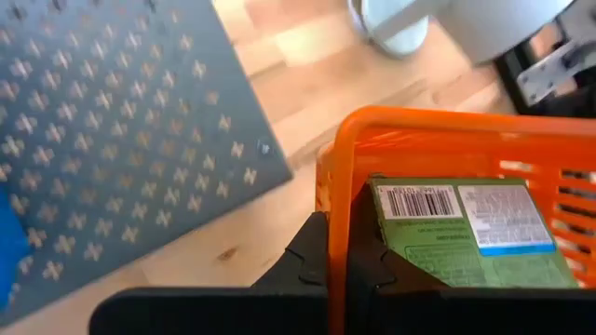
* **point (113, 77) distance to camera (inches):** 5.7
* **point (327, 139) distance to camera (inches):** 13.5
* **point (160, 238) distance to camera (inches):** 5.7
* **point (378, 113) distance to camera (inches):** 2.7
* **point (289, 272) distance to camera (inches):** 2.5
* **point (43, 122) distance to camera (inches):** 5.2
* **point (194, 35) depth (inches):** 6.3
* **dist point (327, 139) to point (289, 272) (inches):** 11.3
